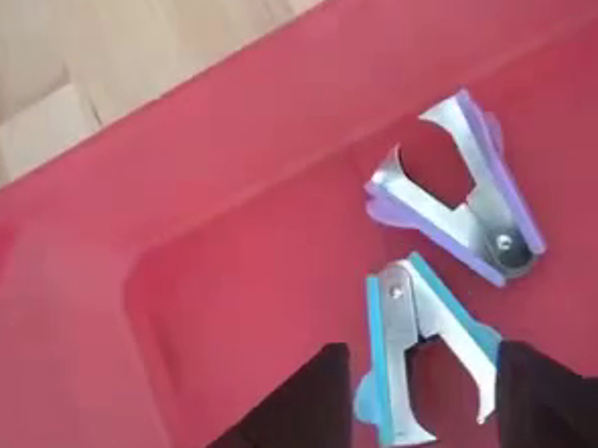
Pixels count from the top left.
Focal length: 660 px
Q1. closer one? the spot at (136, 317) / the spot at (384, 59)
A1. the spot at (384, 59)

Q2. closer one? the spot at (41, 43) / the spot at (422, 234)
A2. the spot at (422, 234)

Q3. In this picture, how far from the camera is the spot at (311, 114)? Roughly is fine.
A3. 208 mm

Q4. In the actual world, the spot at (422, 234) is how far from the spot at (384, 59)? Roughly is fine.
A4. 55 mm

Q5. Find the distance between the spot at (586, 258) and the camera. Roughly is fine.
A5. 191 mm

